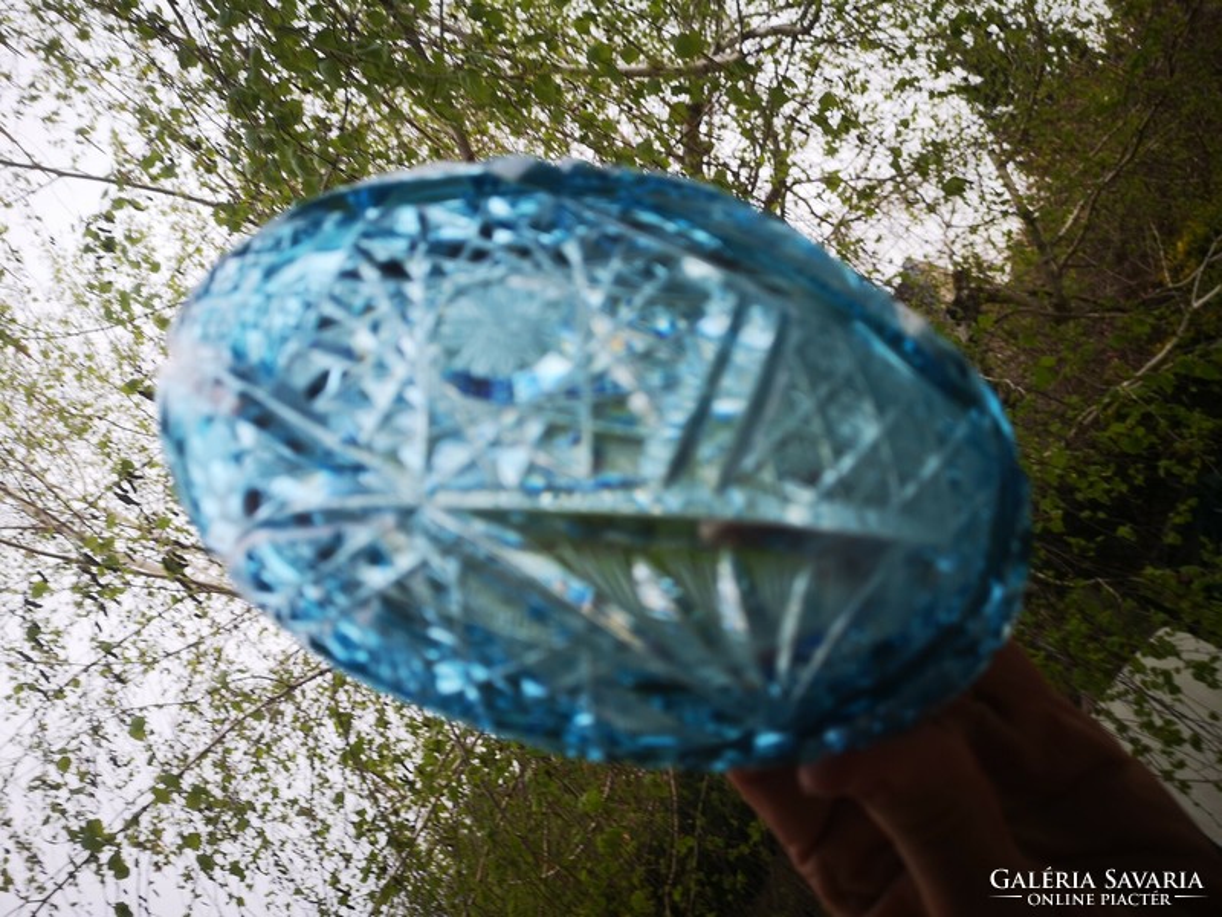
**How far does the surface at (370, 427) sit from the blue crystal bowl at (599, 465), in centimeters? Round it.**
5 centimeters.

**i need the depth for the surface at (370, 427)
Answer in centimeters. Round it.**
30 centimeters.

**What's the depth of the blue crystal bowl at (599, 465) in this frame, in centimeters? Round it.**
29 centimeters.

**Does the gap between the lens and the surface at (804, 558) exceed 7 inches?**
Yep.

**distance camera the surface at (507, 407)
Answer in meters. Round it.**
0.30 meters.

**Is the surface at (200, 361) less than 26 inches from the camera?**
Yep.

